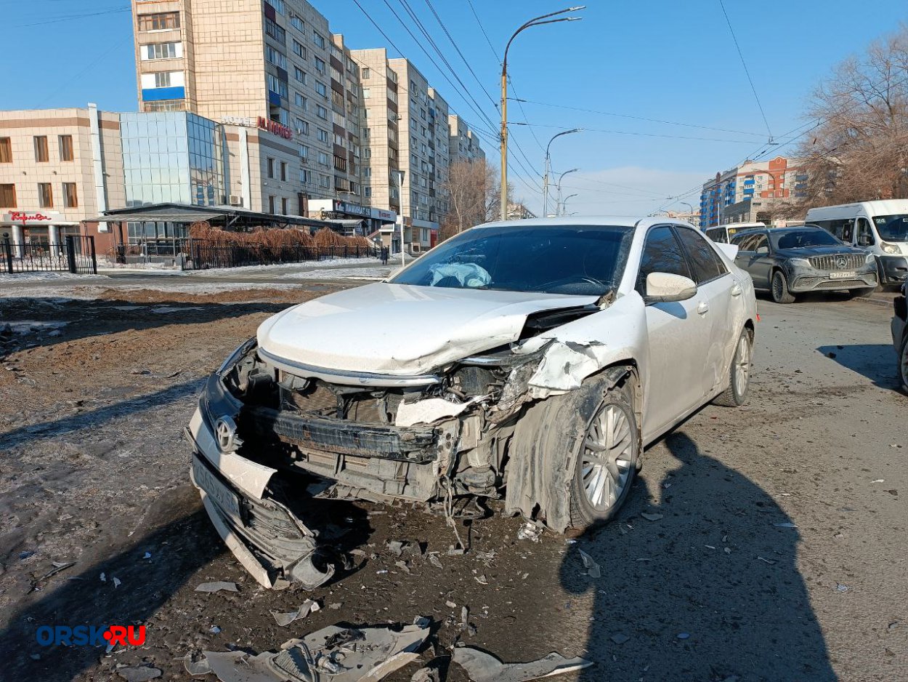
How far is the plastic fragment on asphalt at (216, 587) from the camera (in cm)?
268.6
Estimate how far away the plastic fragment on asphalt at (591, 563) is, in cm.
285.0
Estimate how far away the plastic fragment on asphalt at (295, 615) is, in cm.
247.5
